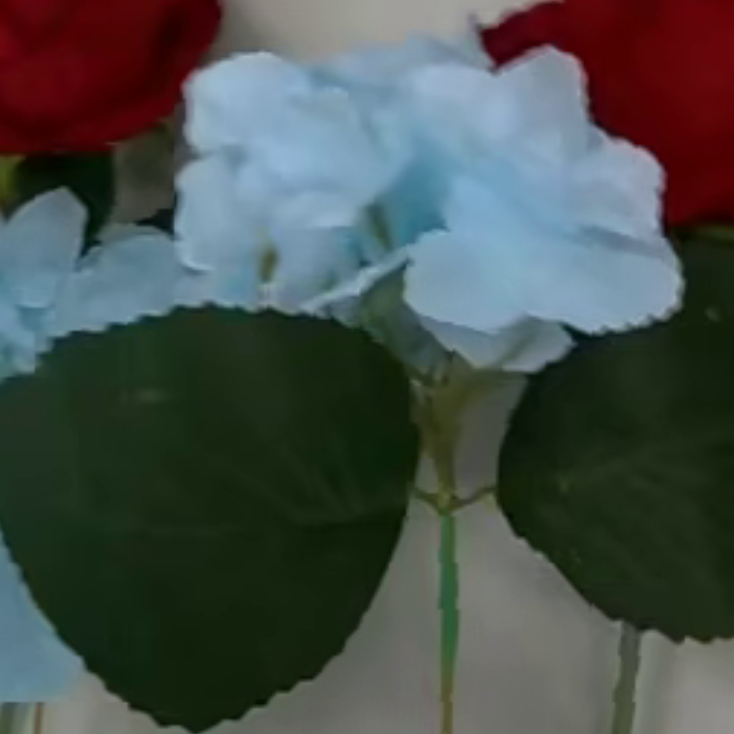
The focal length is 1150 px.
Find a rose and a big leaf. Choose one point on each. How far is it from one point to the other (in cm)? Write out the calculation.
Rose: at (30, 36), depth ≈ 31.4 cm
Big leaf: at (198, 517), depth ≈ 21.9 cm
Difference across the image ≈ 13.3 cm
Depth difference = 31.4 − 21.9 = 9.5 cm
Total distance = √(difference across the image² + depth difference²) = √(13.3² + 9.5²) = 16.3 cm
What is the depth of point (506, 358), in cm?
23.8
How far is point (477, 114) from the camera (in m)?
0.233
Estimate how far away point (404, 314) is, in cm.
24.3
